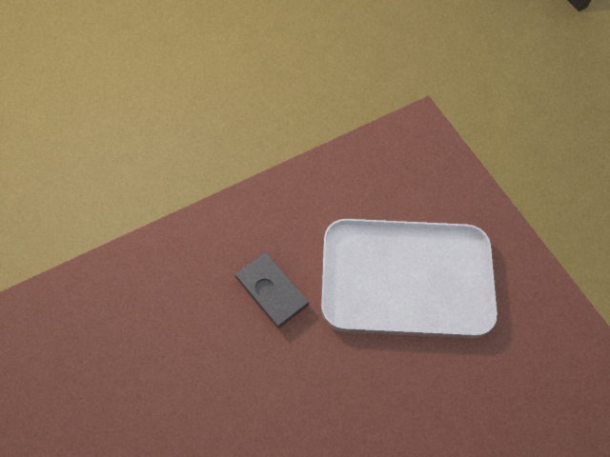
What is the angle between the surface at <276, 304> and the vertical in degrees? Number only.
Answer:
90
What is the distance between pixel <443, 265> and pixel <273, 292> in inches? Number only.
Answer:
8.5
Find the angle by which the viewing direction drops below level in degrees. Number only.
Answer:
64
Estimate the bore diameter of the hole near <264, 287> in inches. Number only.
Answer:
0.9
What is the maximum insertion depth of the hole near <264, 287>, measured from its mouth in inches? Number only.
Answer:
0.2
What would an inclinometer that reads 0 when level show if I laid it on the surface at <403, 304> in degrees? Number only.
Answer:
0
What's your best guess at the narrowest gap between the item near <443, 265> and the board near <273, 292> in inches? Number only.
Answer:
0.6
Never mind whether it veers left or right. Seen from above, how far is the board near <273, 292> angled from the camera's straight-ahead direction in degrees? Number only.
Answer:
40
